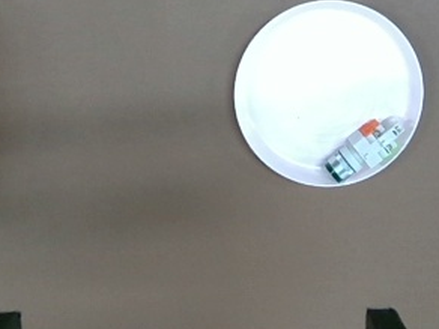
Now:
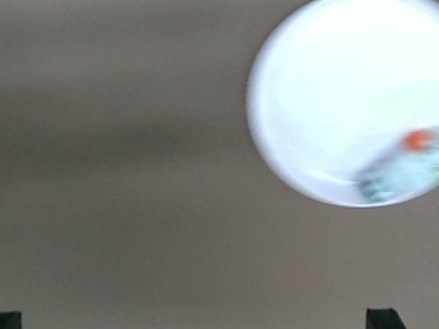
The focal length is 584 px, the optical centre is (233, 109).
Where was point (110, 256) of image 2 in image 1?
[106, 239]
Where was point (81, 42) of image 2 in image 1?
[89, 47]
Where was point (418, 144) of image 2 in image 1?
[368, 130]
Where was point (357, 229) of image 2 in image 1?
[322, 209]
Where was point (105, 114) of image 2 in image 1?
[107, 110]
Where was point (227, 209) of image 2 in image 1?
[210, 193]
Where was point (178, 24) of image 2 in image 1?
[170, 32]
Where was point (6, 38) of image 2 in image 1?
[25, 44]
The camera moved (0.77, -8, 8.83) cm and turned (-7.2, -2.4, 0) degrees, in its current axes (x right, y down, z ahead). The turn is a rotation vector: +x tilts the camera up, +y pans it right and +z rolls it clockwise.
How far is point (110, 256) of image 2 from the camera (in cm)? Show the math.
Match in image 1: (106, 239)
Lens distortion: small
With the camera's turn undone = (106, 239) rotated by (7.2, 2.4, 0) degrees = (134, 163)
Shift in y = 163 - 256 = -93 px
Pixels from centre = 163 - 109 = 54 px
Depth = (focal length * move down - pixels from centre * move ahead) / shift = (584 * (-8) - 54 * 8.83) / (-93) = (-4672 - 476.82) / (-93) = -5148.82 / (-93) = 55.4 cm
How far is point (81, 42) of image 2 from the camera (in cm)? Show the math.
Match in image 1: (89, 47)
Lens distortion: small
With the camera's turn undone = (89, 47) rotated by (7.2, 2.4, 0) degrees = (112, -28)
Shift in y = -28 - 42 = -70 px
Pixels from centre = -28 - 109 = -137 px
Depth = (focal length * move down - pixels from centre * move ahead) / shift = (584 * (-8) - (-137) * 8.83) / (-70) = (-4672 - (-1209.71)) / (-70) = -3462.29 / (-70) = 49.5 cm
